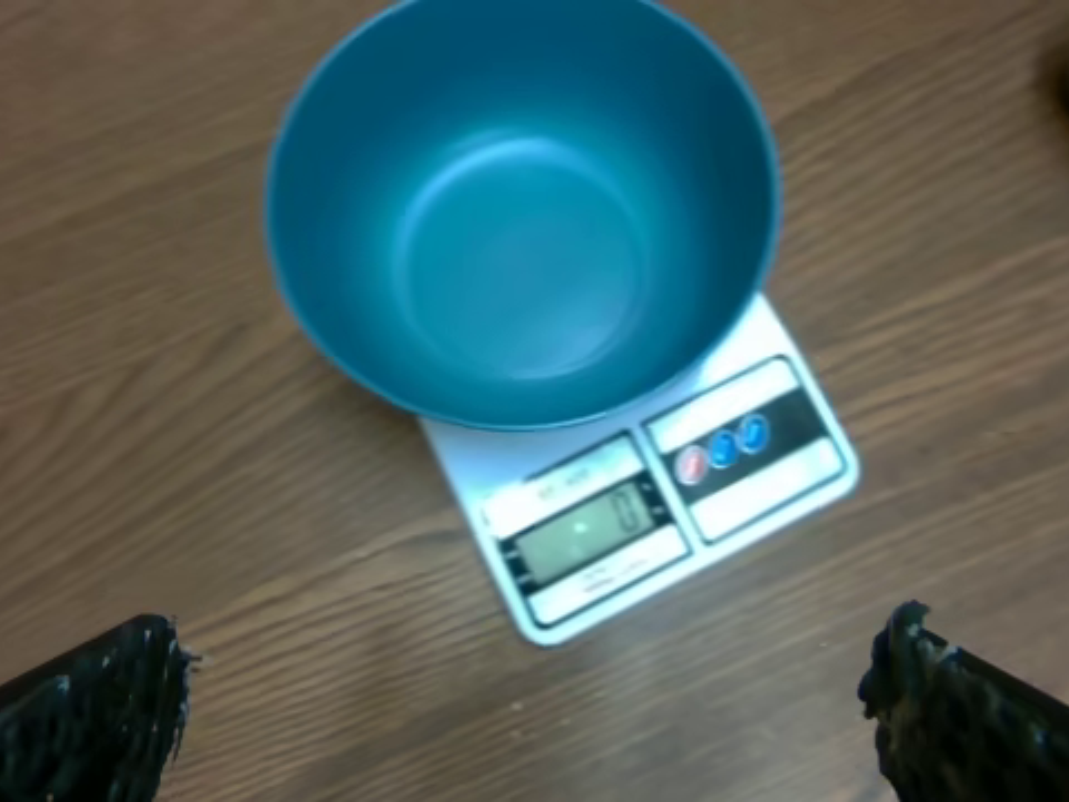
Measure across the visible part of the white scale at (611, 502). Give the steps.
Physical size: about 15.3 cm
Edges: (474, 540), (809, 372)
Size in pixels = sqrt((809 - 474)^2 + (540 - 372)^2) = 375 px
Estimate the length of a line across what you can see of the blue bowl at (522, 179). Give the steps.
Physical size: about 16.4 cm
Edges: (268, 214), (778, 214)
Size in pixels = 778 - 268 = 510 px
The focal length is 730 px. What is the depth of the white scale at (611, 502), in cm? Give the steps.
Distance from the camera = focal length * physical size / size in pixels = 730 * 15.3 / 375 = 29.8 cm
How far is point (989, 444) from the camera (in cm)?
31.0
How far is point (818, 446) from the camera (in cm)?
29.4
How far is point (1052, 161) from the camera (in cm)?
34.8
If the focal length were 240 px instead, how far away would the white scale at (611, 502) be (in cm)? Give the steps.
Distance from the camera = focal length * physical size / size in pixels = 240 * 15.3 / 375 = 9.8 cm
